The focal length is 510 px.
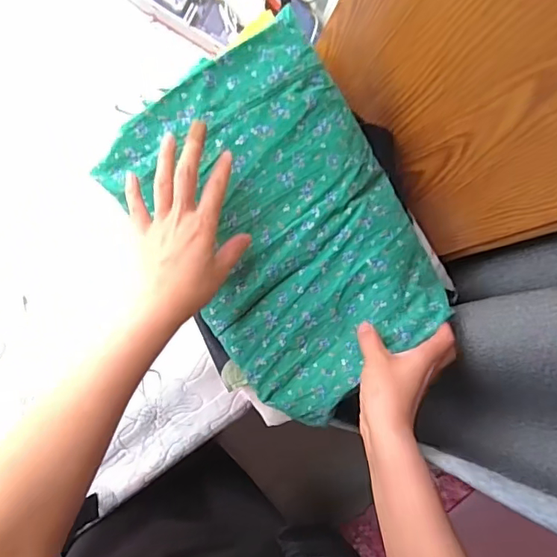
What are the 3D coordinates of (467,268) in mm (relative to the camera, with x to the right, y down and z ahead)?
(225, -6, 641)

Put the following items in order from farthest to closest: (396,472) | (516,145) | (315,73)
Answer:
(315,73) → (516,145) → (396,472)

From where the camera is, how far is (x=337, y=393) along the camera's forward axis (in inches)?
20.32

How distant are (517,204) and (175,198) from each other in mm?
308

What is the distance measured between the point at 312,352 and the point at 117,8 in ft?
1.556

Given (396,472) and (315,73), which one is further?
(315,73)

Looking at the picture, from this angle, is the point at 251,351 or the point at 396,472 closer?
the point at 396,472

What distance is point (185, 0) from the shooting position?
2.116 feet

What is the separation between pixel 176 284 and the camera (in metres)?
0.408

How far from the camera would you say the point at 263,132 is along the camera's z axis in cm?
49.6

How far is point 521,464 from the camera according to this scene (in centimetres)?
49.5

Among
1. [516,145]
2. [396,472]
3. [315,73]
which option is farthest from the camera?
[315,73]

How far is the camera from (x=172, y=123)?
0.494 metres

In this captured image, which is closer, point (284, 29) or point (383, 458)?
point (383, 458)

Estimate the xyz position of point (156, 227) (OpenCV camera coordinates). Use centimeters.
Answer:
(-10.7, -4.1, 44.2)

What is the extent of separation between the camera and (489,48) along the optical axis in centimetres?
44.2

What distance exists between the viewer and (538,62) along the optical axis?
1.346 ft

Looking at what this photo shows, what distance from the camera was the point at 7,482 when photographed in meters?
0.277

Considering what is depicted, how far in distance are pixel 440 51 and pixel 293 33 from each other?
131 millimetres

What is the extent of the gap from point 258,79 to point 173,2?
0.222 meters

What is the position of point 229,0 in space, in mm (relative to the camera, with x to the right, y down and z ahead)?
(-62, -321, 655)

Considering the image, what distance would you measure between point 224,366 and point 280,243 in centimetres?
15.3
